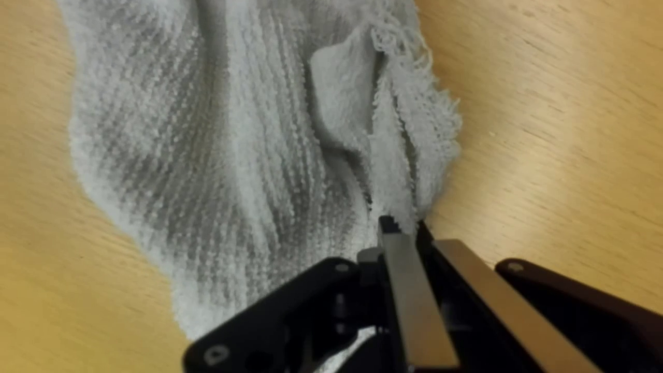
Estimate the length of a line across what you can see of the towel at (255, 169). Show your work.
True size ≈ 14.6 cm
Edge pixels: (75, 169), (446, 169)
Apparent size = 446 - 75 = 371 px
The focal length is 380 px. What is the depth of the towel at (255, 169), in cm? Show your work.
Distance from the camera = focal length · true size / apparent size = 380 · 14.6 / 371 = 15.0 cm
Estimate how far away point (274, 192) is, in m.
0.156
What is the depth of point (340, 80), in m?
0.152
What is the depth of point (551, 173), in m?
0.187
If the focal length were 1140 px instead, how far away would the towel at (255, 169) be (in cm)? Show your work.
Distance from the camera = focal length · true size / apparent size = 1140 · 14.6 / 371 = 44.9 cm
